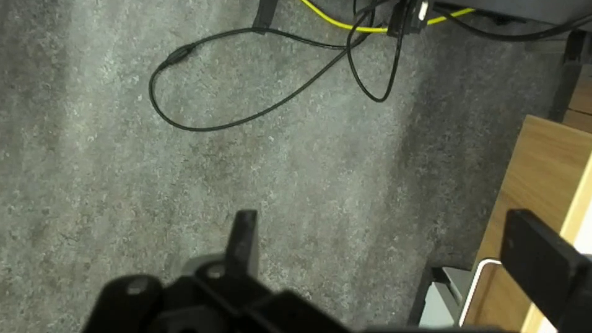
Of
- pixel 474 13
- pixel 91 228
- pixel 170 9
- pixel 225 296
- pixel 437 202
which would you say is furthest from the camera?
pixel 91 228

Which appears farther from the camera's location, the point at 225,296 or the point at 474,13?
the point at 474,13

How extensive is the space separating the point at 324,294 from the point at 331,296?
0.024 meters

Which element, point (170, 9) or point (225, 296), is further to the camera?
point (170, 9)

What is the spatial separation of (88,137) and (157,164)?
227 mm

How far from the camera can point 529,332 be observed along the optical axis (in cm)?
48.9

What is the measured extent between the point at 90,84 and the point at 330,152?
2.453 ft

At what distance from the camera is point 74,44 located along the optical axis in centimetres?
132.4

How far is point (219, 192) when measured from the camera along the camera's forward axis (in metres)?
1.417

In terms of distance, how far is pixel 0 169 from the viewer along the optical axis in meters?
1.448

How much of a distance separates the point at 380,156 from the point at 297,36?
1.389ft

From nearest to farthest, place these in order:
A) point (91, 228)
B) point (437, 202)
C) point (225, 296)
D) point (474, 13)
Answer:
point (225, 296)
point (474, 13)
point (437, 202)
point (91, 228)

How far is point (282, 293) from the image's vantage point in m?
0.099

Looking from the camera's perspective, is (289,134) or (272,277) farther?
(272,277)

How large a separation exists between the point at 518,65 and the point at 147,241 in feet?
4.050

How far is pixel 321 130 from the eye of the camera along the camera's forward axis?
4.394ft

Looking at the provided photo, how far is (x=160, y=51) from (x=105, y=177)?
0.442 meters

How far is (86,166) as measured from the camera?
1.425 meters

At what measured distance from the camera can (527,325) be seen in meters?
0.487

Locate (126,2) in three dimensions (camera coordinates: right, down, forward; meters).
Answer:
(-0.481, -0.467, 1.282)

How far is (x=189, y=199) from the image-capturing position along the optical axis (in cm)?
143.1

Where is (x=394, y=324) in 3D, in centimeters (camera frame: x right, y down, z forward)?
(32.2, 51.8, 149.6)

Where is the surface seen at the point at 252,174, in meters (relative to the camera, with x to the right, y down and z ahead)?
(-0.135, 0.024, 1.393)
